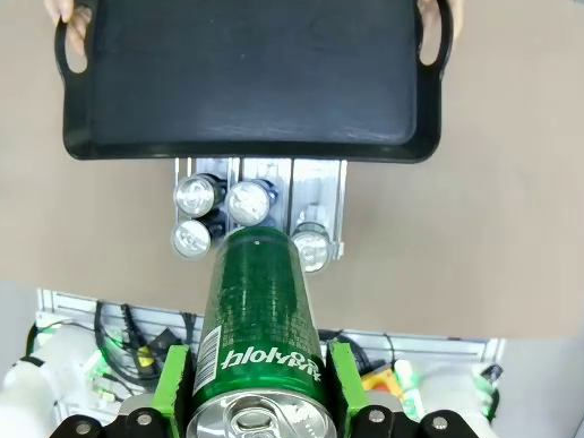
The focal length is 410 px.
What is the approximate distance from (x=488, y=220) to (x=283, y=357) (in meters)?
0.570

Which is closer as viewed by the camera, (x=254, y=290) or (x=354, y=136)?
(x=254, y=290)

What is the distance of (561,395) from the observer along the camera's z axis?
1573 mm

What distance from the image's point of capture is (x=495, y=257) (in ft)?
1.981

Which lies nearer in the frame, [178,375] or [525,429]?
[178,375]

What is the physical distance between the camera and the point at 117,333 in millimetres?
820

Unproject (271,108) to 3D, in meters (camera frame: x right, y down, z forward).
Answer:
(-0.020, -0.112, 0.408)

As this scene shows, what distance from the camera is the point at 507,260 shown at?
0.603 meters

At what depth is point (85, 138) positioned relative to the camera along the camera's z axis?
1.371ft

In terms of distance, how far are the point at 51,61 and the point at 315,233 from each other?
55.7 cm

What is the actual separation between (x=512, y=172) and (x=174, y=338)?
2.346 ft

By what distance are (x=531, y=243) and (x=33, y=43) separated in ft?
3.074

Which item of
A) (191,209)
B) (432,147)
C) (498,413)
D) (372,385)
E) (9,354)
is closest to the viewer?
(432,147)

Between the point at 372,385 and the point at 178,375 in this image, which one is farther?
the point at 372,385

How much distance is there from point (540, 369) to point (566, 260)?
1.327 m

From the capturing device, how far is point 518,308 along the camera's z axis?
0.612m

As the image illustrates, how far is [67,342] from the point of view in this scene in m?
0.770

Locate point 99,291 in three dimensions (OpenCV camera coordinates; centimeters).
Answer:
(-33.9, 12.6, 66.4)

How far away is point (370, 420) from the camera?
97mm

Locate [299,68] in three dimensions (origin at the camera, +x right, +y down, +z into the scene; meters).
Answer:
(0.009, -0.153, 0.400)

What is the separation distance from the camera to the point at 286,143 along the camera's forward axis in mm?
413

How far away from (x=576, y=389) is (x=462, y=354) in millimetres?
1428

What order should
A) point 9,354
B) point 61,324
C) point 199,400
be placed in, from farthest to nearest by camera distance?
1. point 9,354
2. point 61,324
3. point 199,400
